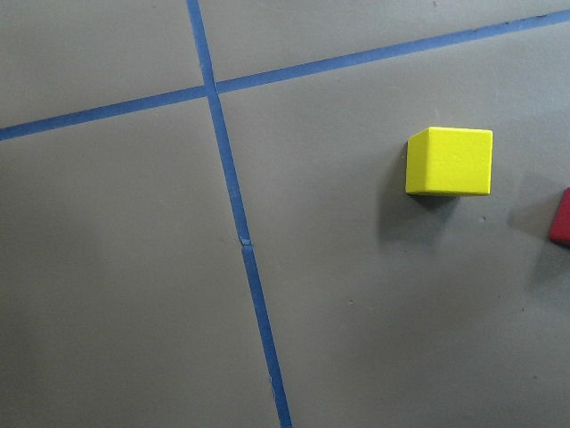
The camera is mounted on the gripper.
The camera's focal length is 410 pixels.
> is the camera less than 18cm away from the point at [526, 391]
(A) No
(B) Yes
(A)
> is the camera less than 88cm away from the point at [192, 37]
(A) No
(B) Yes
(B)
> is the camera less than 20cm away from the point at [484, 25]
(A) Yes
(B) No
(B)
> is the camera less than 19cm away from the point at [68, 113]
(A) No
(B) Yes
(A)
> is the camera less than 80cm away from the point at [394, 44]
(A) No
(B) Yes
(B)
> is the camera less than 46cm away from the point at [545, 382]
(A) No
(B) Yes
(B)
